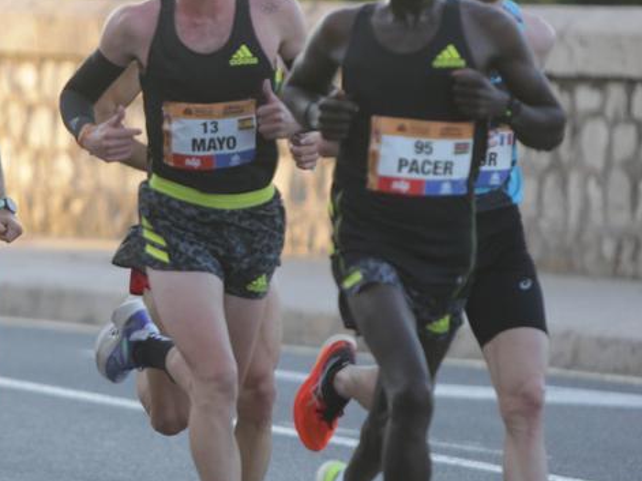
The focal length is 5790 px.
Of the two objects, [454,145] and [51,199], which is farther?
[51,199]

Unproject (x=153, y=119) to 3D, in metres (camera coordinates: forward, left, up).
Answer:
(15.20, 0.44, 0.32)

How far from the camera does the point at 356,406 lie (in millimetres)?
24344

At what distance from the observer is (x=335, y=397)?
16884 mm

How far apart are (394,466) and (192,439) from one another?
1.60 metres

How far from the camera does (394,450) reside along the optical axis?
44.1 feet

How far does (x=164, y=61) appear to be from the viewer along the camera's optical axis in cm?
1500

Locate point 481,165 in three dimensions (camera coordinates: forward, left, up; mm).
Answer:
(14576, -404, 188)

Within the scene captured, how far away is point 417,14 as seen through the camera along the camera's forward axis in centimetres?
1374

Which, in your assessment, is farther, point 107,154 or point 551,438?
point 551,438

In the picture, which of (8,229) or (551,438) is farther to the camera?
(551,438)

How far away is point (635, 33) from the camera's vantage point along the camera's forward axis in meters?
32.2

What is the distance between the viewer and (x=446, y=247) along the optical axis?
547 inches

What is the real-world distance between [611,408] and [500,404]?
405 inches

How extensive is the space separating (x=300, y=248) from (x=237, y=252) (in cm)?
2140

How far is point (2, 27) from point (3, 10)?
4.7 inches

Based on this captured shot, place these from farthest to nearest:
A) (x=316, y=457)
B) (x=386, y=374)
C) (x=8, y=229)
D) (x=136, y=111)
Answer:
1. (x=136, y=111)
2. (x=316, y=457)
3. (x=8, y=229)
4. (x=386, y=374)

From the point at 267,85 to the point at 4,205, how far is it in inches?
90.3

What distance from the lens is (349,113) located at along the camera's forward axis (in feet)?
44.6

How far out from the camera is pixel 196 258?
49.1 ft

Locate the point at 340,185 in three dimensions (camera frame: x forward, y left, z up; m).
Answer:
(14.08, -0.05, 0.13)

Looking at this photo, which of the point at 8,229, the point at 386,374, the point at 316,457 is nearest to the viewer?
the point at 386,374

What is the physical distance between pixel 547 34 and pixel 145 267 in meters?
1.67
